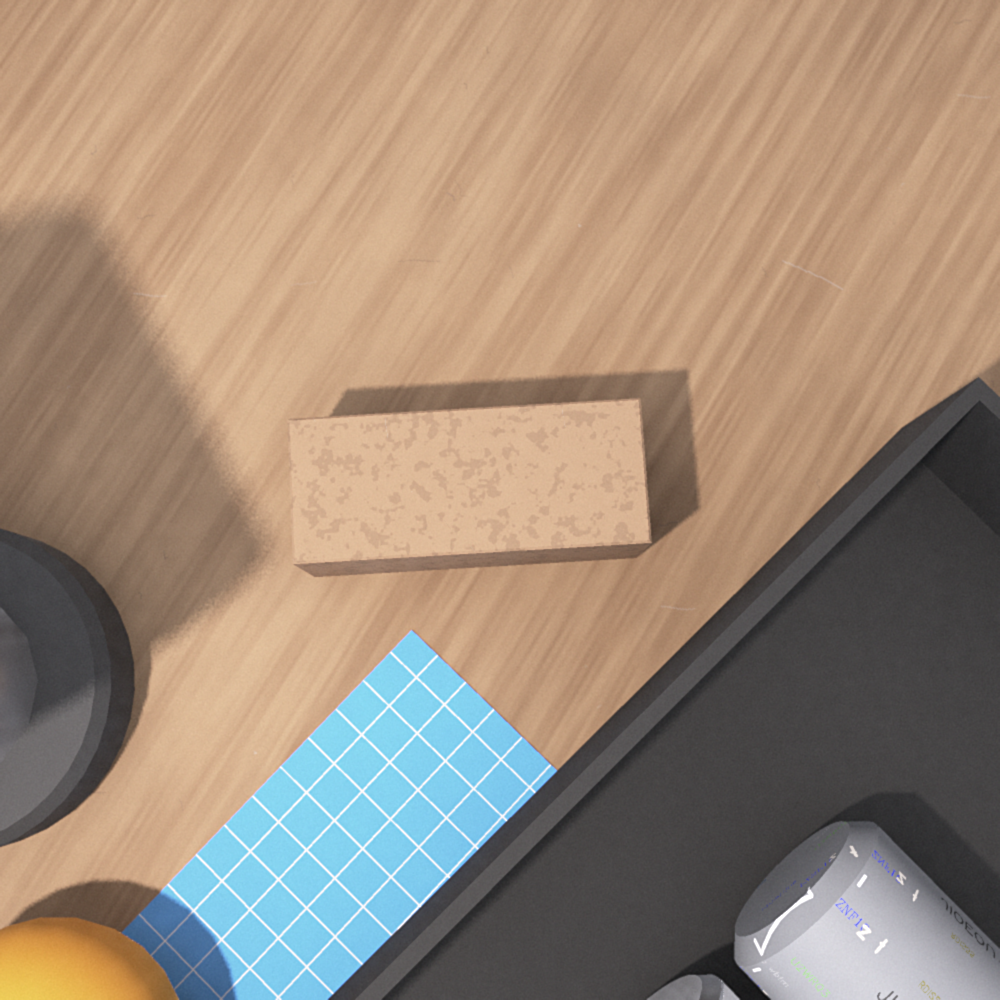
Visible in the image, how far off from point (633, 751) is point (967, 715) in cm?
11.4

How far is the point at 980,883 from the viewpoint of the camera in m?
0.431

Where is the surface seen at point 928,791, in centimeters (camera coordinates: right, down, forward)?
(14.4, 9.8, 43.6)

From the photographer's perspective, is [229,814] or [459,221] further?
[459,221]

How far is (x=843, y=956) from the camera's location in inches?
14.58

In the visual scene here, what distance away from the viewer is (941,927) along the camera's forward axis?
37.8cm

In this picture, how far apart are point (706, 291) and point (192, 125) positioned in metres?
0.197

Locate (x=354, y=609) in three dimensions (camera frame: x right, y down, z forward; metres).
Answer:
(-0.050, 0.038, 0.449)

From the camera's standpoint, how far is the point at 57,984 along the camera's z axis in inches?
14.47

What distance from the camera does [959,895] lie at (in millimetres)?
431

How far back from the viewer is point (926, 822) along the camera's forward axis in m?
0.434

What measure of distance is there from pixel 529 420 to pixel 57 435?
173 mm

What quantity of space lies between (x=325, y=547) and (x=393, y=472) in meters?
0.032

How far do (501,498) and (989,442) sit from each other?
0.496ft

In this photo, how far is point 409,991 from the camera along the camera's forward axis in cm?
42.7

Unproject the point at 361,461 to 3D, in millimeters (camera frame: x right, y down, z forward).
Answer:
(-44, -12, 407)

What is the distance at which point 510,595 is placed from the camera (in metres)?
0.450

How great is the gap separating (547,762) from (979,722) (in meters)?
0.147

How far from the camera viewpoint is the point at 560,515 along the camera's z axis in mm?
404

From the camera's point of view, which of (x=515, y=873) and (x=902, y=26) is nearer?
(x=515, y=873)
